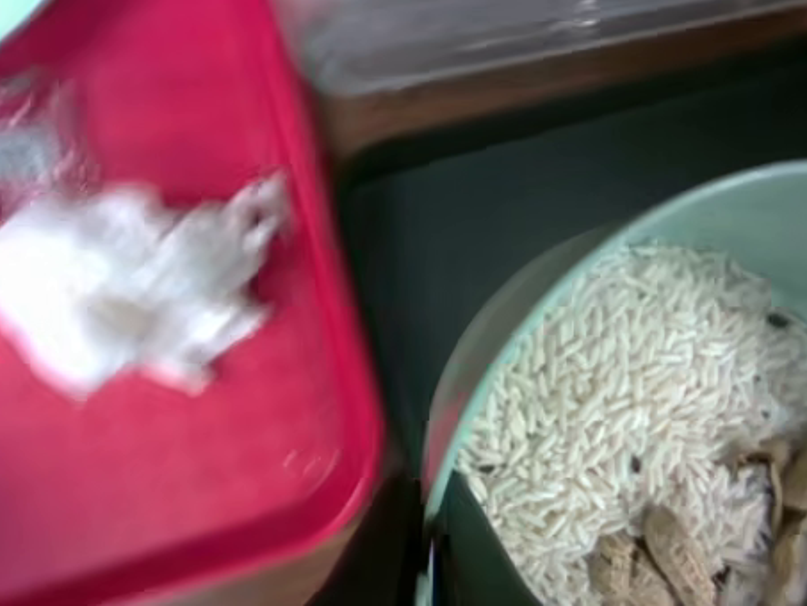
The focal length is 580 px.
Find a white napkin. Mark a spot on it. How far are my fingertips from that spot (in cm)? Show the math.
Where the fingertips would meet: pixel (422, 496), depth ≈ 9.5 cm
White napkin: pixel (105, 278), depth ≈ 18.4 cm
Forward = object depth - fingertip depth = 18.4 - 9.5 = 8.9 cm
Right of the fingertips ≈ -10.2 cm
Down from the fingertips ≈ -3.6 cm
Straight-line distance = √(forward² + right² + down²) = √(8.9² + (-10.2)² + (-3.6)²) = 14.0 cm
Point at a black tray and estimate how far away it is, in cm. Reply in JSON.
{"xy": [467, 195], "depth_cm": 24.3}
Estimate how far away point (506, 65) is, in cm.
23.5
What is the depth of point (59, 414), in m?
0.221
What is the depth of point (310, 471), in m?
0.242
